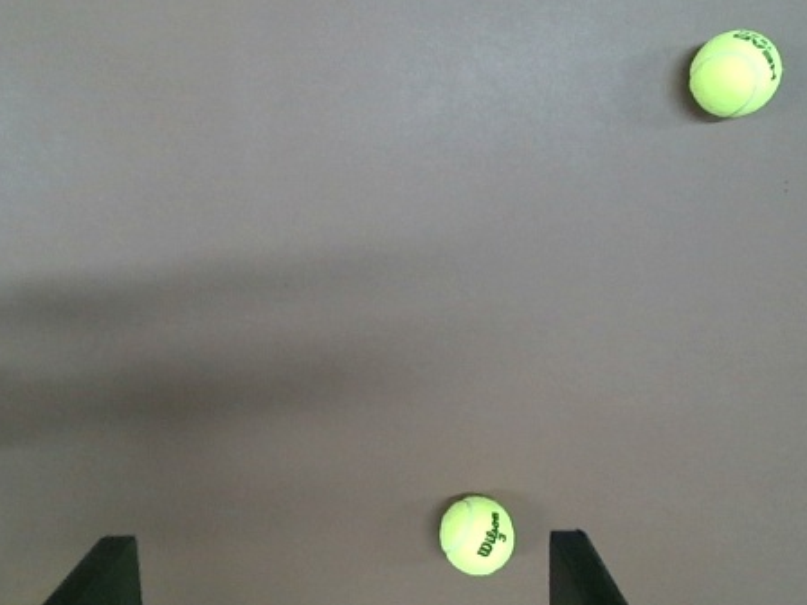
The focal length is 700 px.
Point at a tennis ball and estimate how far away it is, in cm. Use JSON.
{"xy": [737, 69], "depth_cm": 52.6}
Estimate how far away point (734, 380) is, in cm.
63.6
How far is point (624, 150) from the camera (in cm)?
59.7
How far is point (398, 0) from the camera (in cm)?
57.8
